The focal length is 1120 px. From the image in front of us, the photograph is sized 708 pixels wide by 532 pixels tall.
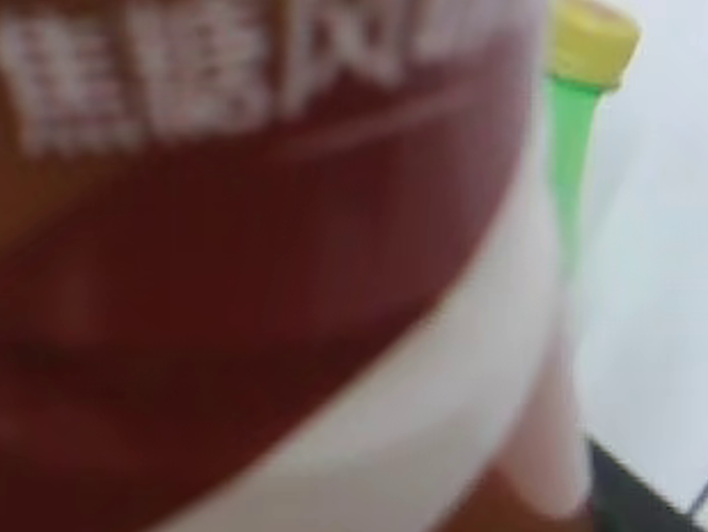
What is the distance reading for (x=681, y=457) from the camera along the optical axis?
46.1cm

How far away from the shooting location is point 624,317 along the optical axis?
0.463 m

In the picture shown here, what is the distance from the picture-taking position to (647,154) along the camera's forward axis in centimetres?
45.9

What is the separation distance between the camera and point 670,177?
0.458 metres

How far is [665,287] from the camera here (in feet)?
1.501

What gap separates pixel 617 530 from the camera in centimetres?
9.2

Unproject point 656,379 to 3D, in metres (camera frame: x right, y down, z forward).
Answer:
(0.118, 0.045, 0.460)

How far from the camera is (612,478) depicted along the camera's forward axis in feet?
0.331

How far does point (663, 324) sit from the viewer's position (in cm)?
45.8

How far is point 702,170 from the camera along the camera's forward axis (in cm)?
45.6
